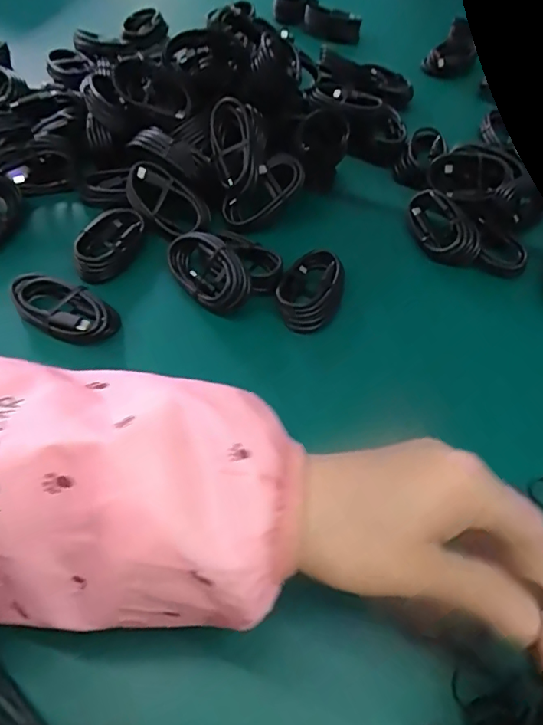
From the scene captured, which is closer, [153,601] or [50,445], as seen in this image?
[50,445]

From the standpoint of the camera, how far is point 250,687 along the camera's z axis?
0.852 ft

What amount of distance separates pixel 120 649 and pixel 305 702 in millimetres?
97

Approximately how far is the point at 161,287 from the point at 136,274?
0.026m

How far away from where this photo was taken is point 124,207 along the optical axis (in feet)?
1.448

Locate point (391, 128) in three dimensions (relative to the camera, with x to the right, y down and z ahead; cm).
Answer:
(12.2, -23.7, 54.0)

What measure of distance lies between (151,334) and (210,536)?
25.7 cm

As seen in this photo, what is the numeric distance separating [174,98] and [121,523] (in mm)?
397

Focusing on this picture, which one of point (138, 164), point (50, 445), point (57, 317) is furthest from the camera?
point (138, 164)

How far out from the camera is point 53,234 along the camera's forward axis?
442 mm

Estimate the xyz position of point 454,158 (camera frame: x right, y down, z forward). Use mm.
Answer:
(164, -183, 477)

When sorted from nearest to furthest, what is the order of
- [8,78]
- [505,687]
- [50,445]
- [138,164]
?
1. [50,445]
2. [505,687]
3. [138,164]
4. [8,78]

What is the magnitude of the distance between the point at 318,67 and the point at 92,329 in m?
0.378

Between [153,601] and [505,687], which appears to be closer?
[153,601]

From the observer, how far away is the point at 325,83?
55.9cm

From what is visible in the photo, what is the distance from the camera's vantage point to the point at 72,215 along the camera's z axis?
46.1 centimetres

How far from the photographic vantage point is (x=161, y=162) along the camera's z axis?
1.400 ft

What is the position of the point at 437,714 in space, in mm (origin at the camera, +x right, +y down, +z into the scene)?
(81, 171, 253)

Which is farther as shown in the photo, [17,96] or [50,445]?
[17,96]

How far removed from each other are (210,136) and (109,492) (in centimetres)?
34.7

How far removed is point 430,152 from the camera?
529 mm

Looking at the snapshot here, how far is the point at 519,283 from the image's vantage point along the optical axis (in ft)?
1.452

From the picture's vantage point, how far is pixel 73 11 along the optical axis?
0.809 m
